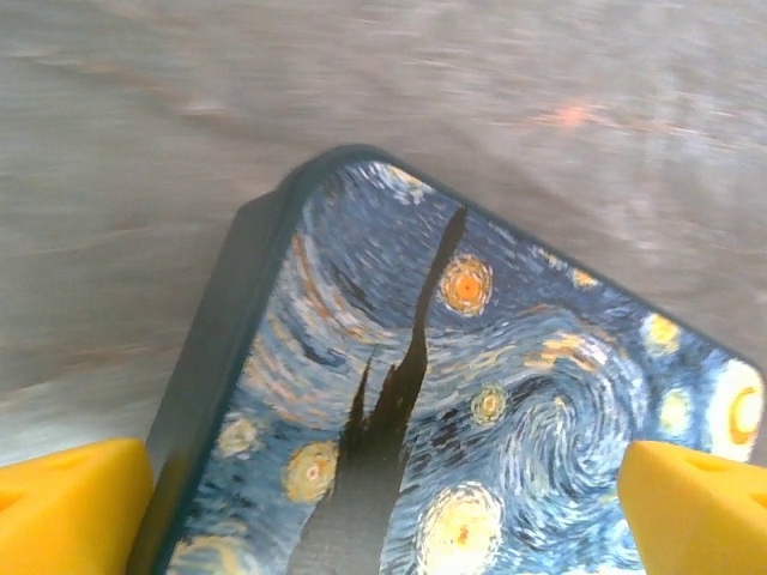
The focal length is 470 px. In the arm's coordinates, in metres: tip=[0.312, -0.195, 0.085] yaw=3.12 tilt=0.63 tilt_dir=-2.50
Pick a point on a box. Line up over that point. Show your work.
Box: pixel (478, 397)
Going straight down, the gripper lands at: (383, 463)
Offset right in the picture ~ 0.021 m
Offset up in the picture ~ 0.010 m
Picture right, in the arm's axes = (cos(yaw), sin(yaw)) = (cos(3.12), sin(3.12)) = (-1.000, 0.022)
Picture up, in the arm's axes = (-sin(yaw), cos(yaw)) = (-0.022, -1.000)
Move = offset right * picture right + offset up * picture up = 0.021 * (-1.000, 0.022) + 0.010 * (-0.022, -1.000) = (-0.021, -0.010) m
Goal = tip + move = (0.312, -0.195) + (-0.021, -0.010) = (0.291, -0.205) m
Distance to move = sqrt((-0.021)**2 + (-0.010)**2) = 0.023 m
Lined up before the move (within 0.02 m)? 0.023 >= 0.02, so no
